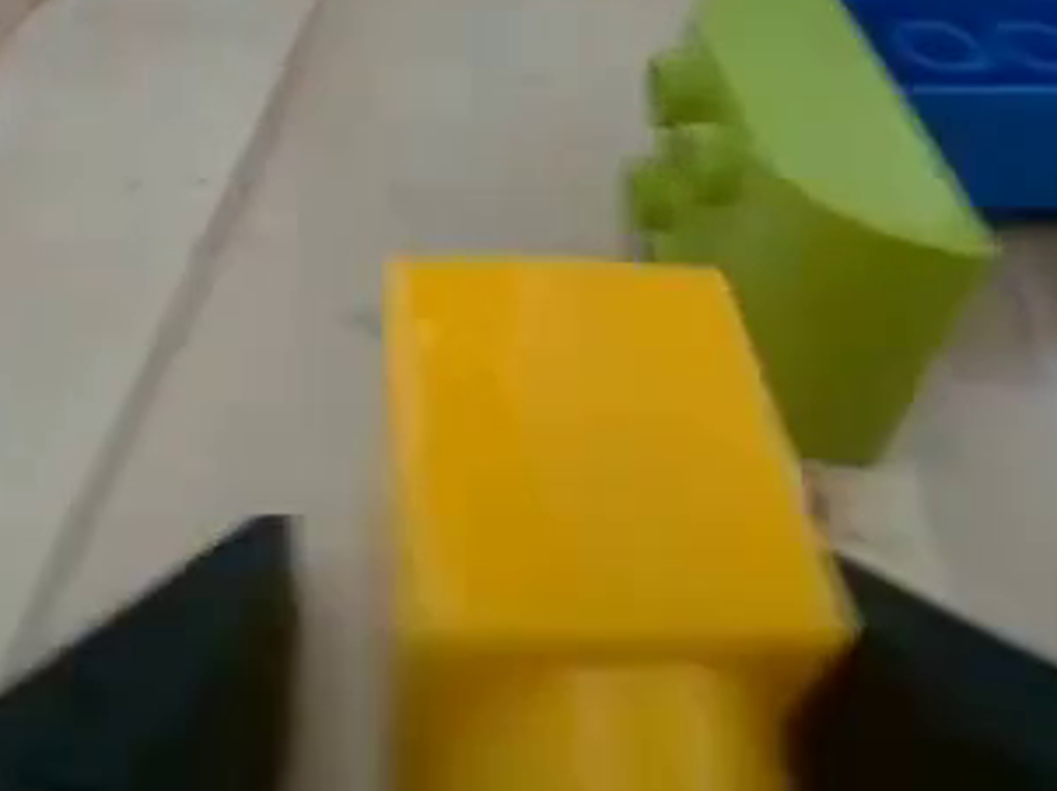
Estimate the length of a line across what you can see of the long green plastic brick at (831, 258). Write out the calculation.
Physical size ≈ 5.0 cm
Opposite edges: (687, 35), (916, 391)
Size in pixels = √((916 − 687)² + (391 − 35)²) = 423 px
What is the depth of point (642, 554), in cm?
7.9
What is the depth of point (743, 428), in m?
0.088
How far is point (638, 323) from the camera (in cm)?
9.5
